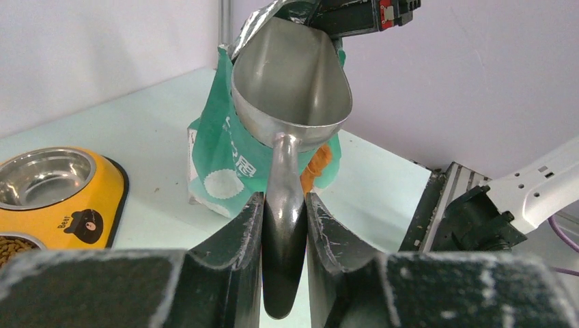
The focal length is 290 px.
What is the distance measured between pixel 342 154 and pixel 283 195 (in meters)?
0.561

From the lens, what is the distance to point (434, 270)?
33 mm

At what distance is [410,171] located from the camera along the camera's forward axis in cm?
66.4

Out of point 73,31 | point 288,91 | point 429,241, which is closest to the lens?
point 288,91

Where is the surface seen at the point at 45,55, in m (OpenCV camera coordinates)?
(-0.463, -0.204, 0.547)

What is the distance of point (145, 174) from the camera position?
535 millimetres

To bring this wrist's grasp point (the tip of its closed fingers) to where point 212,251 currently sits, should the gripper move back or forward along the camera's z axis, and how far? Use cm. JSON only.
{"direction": "back", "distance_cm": 7.1}

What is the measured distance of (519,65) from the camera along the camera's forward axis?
1.817ft

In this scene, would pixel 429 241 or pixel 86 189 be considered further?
pixel 429 241

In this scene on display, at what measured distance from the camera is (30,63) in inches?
21.01

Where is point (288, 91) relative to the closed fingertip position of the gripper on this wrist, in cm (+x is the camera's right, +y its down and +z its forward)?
(-0.1, -7.7, 8.6)

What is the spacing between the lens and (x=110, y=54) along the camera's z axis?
2.120 feet

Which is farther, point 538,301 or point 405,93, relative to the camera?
point 405,93

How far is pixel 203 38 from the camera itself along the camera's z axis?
0.842 m

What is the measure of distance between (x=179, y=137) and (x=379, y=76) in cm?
48.6

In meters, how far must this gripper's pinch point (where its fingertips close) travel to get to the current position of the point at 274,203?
0.030

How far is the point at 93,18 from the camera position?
58.5cm

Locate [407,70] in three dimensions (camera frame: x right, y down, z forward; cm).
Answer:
(26.5, -21.3, 66.6)

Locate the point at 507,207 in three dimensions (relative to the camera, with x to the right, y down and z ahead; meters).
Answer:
(0.269, 0.054, 0.362)

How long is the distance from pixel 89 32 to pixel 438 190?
80.4cm

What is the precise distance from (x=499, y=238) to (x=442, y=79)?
39.4 cm

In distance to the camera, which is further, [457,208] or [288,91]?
[457,208]

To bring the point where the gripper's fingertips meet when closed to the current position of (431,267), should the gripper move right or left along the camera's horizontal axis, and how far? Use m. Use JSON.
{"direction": "right", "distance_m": 0.017}

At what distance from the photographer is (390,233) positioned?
520 millimetres

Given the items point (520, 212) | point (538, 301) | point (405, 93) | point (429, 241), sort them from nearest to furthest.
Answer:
point (538, 301), point (520, 212), point (429, 241), point (405, 93)

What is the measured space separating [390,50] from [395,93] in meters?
0.100

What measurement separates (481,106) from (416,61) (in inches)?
6.58
